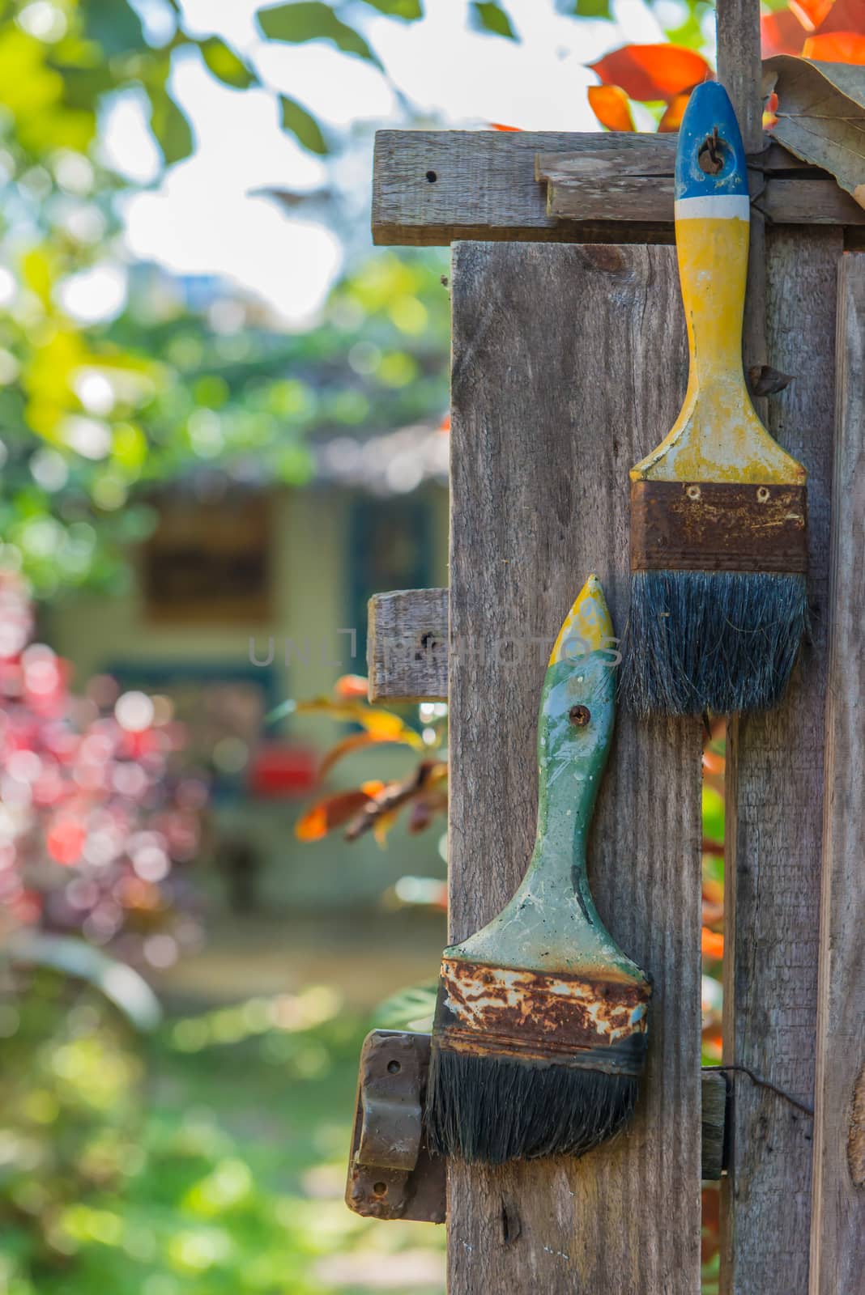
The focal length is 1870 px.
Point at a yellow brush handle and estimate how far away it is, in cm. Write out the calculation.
Position in the image: (716, 323)
Edge pixels: (709, 90), (720, 478)
Apparent size = sqrt((720 - 709)^2 + (478 - 90)^2) = 388 px
True size ≈ 15.2 cm
Depth = focal length * true size / apparent size = 1870 * 15.2 / 388 = 73.3 cm
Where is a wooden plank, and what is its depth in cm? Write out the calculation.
Position in the image: (517, 193)
Edge pixels: (373, 185), (855, 205)
Apparent size = sqrt((855 - 373)^2 + (205 - 185)^2) = 482 px
True size ≈ 19.8 cm
Depth = focal length * true size / apparent size = 1870 * 19.8 / 482 = 76.8 cm
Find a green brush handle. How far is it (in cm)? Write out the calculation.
Position in the image: (564, 813)
Edge pixels: (545, 969), (592, 576)
Apparent size = sqrt((592 - 545)^2 + (969 - 576)^2) = 396 px
True size ≈ 15.5 cm
Depth = focal length * true size / apparent size = 1870 * 15.5 / 396 = 73.2 cm
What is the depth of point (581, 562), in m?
0.75
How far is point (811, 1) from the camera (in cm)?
81.0
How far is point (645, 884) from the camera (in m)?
0.74
